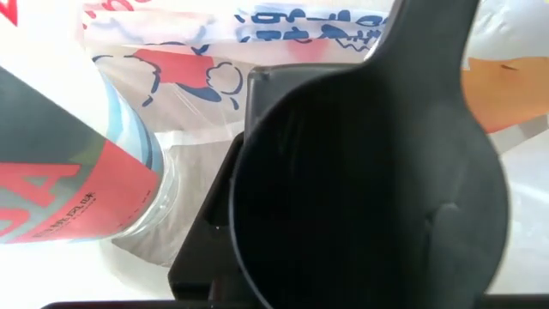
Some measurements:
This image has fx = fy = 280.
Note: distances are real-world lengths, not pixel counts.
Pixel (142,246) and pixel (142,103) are 7.8 cm apart.
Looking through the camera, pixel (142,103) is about 15.5 cm away.
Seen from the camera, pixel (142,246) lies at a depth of 14.9 cm.
